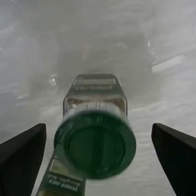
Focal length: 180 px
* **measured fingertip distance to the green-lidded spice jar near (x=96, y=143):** 1.8cm.
